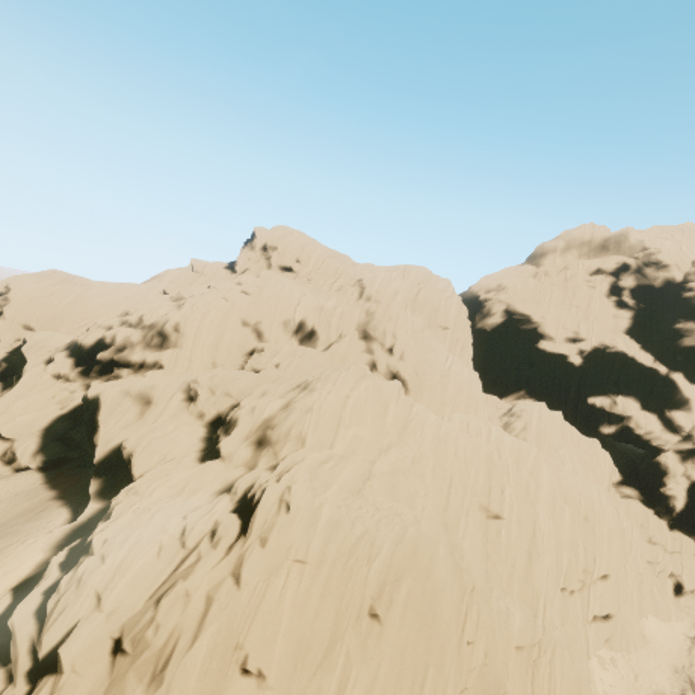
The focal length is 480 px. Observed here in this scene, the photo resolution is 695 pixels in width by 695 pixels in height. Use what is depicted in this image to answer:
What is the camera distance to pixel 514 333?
6015 cm

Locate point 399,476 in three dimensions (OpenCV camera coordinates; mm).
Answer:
(2702, 6396, 24906)

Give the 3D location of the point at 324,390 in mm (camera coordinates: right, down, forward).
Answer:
(-1172, 2205, 26270)

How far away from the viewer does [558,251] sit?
67.7m

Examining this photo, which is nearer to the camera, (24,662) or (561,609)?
(24,662)

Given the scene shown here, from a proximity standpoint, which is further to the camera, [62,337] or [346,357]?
[62,337]

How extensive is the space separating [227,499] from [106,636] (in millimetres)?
5988

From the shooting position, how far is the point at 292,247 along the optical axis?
5645 centimetres

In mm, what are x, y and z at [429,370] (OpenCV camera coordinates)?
(7476, 1965, 43242)

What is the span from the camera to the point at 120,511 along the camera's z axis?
71.5 ft

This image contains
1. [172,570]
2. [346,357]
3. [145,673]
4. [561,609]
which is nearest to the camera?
[145,673]

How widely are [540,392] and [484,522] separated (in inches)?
1278

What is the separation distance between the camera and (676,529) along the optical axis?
154 feet

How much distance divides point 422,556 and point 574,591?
22646 millimetres

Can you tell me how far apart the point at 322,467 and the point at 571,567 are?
76.0ft

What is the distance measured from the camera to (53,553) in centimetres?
2420

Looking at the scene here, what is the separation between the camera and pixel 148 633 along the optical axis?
1589 centimetres

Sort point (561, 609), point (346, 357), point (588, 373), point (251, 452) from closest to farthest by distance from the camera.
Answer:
point (251, 452) → point (561, 609) → point (346, 357) → point (588, 373)

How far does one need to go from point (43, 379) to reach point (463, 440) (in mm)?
36826

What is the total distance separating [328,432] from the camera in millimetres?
24131

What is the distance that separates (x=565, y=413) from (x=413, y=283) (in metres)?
23.8

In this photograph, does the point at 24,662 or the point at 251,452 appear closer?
the point at 24,662

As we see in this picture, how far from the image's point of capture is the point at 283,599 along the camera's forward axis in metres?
16.2
